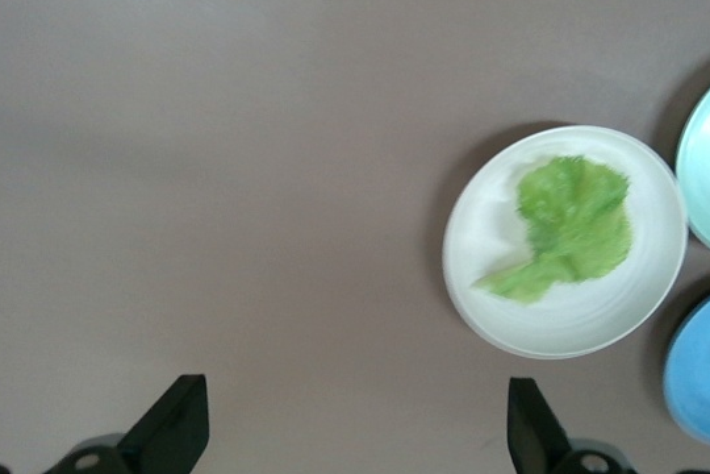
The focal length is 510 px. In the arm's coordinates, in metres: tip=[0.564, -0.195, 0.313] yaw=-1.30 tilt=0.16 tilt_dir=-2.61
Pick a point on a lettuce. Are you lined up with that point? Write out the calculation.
Lettuce: pixel (562, 221)
Spot straight below the gripper: (363, 196)
Error right in the picture ≈ 0.183 m
Error up in the picture ≈ -0.025 m
Picture right, in the arm's axes = (cos(yaw), sin(yaw)) = (cos(-1.30), sin(-1.30)) = (0.267, -0.964)
Picture up, in the arm's axes = (-sin(yaw), cos(yaw)) = (0.964, 0.267)
Move = error right × picture right + error up × picture up = 0.183 × (0.267, -0.964) + (-0.025) × (0.964, 0.267) = (0.025, -0.183) m
Target = tip + move = (0.564, -0.195) + (0.025, -0.183) = (0.589, -0.378) m
Distance to move = √(0.025² + (-0.183)²) = 0.185 m
Lined up (within 0.02 m)? 0.185 ≥ 0.02, so no
